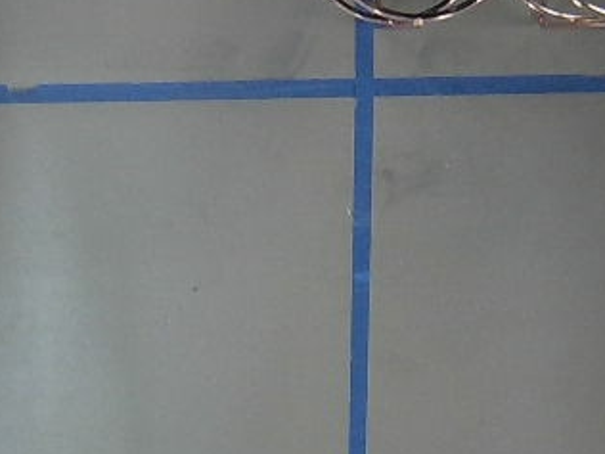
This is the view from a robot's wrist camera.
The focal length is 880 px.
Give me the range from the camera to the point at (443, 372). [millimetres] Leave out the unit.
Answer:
507
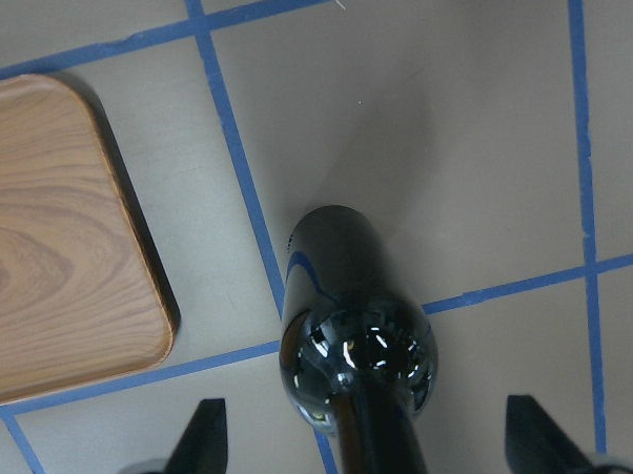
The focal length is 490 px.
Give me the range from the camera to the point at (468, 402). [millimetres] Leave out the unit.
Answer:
413
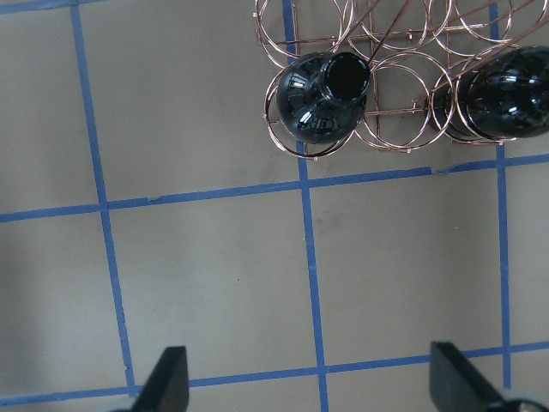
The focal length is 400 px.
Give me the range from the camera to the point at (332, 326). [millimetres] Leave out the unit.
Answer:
497
